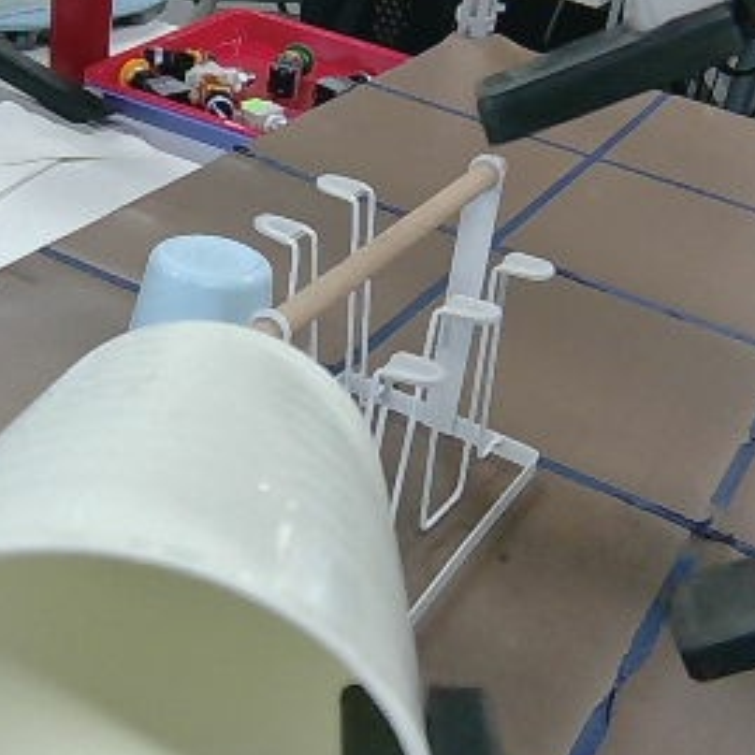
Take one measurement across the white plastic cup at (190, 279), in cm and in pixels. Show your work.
Actual size ≈ 5.9 cm
Edge pixels: (140, 281), (269, 277)
Size in the image = √((269 − 140)² + (281 − 277)²) = 129 px
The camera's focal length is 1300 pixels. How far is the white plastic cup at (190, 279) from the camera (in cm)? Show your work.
Depth = focal length × actual size / size in the image = 1300 × 5.9 / 129 = 59.5 cm
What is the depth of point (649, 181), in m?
1.16
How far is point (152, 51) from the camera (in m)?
1.36
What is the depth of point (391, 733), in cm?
14.3
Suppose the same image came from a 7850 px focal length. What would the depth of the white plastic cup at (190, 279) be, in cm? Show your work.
Depth = focal length × actual size / size in the image = 7850 × 5.9 / 129 = 359.0 cm
